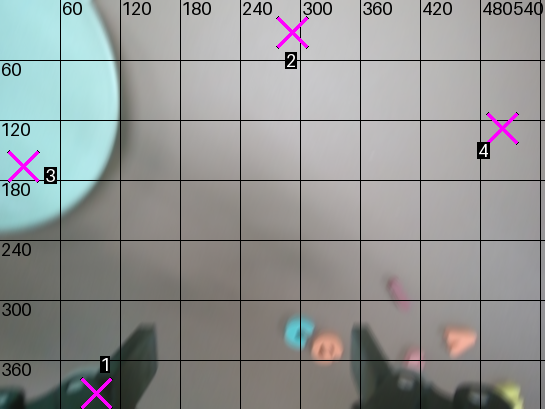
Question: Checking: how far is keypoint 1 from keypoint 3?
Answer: About 21.2 cm, straight-line.

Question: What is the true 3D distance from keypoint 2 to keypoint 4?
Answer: approx 17.2 cm

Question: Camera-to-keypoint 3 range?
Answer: It's about 24.1 cm away.

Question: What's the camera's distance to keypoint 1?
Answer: It's 10.0 cm away.

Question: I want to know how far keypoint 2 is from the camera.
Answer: It's 22.8 cm away.

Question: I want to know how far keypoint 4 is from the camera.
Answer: 24.6 cm, roughly.

